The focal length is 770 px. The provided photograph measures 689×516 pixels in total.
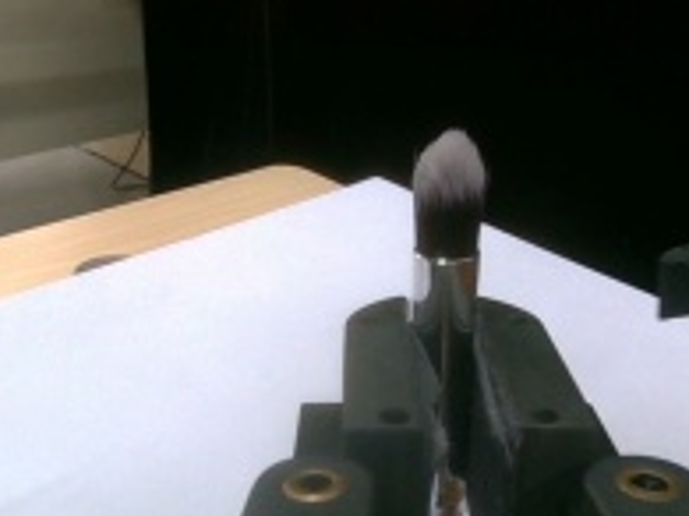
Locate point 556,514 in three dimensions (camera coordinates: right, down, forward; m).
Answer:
(0.021, 0.026, 0.074)

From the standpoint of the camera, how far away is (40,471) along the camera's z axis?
1.021ft

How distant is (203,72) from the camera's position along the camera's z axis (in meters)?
1.432

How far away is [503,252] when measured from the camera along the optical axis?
0.555m

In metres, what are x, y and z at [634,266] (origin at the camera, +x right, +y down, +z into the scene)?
(0.422, 0.013, 1.106)

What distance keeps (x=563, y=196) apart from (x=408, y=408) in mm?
1130

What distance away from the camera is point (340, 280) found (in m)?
0.490

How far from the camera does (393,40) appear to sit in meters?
1.298

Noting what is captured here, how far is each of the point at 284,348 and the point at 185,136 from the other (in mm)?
1126

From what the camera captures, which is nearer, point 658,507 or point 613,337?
point 658,507

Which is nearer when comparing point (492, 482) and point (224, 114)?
point (492, 482)

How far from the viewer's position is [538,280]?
1.721ft

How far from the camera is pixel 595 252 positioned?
114.2cm

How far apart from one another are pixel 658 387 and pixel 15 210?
1734 millimetres

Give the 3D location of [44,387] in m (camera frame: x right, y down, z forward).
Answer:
(-0.140, 0.061, 0.359)

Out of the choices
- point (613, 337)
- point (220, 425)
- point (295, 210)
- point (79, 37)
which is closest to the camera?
point (220, 425)

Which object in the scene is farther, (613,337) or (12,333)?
(613,337)

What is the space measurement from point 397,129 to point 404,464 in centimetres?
130.0

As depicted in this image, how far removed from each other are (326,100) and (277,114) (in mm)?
144

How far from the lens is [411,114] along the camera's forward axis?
1313 millimetres

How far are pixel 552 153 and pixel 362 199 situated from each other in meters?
0.626

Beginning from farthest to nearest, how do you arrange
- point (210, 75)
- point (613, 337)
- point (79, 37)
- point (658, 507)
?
point (79, 37), point (210, 75), point (613, 337), point (658, 507)

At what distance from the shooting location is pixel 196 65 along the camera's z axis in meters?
1.417
